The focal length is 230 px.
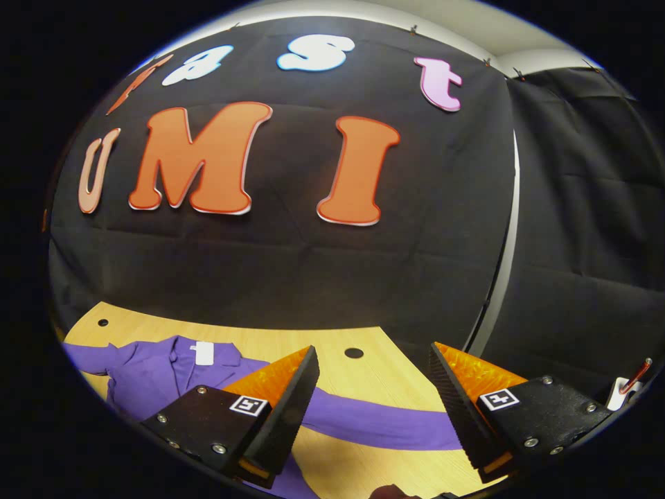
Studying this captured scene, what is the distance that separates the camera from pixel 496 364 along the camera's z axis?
0.589 m

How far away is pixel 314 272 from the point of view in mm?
587

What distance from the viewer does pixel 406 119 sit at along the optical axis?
469 mm

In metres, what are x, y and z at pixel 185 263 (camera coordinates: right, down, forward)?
(-0.392, 0.035, 0.499)

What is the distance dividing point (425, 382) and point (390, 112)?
772 millimetres

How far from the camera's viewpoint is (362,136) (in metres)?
0.467

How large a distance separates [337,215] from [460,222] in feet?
1.274

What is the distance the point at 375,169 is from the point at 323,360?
56.1 cm

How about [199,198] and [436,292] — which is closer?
[199,198]

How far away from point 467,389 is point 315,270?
1.731ft

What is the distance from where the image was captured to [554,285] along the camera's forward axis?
1.481ft

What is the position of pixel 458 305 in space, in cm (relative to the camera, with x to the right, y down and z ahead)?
(44.8, 23.2, 69.1)

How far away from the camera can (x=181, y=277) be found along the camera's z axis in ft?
1.684

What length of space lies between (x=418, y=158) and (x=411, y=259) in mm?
329

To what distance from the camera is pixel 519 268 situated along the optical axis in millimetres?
574

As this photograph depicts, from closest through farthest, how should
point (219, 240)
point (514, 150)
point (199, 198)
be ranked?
point (199, 198) → point (219, 240) → point (514, 150)

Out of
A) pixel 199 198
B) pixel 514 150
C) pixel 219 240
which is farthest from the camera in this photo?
pixel 514 150

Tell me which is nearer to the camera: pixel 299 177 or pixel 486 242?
pixel 299 177

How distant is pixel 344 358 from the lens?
0.530m

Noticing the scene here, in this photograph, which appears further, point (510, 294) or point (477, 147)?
point (510, 294)

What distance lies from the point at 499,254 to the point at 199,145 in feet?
3.291

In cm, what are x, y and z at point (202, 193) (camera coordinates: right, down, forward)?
(-30.3, -14.6, 43.7)

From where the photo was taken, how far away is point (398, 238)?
59.1 centimetres
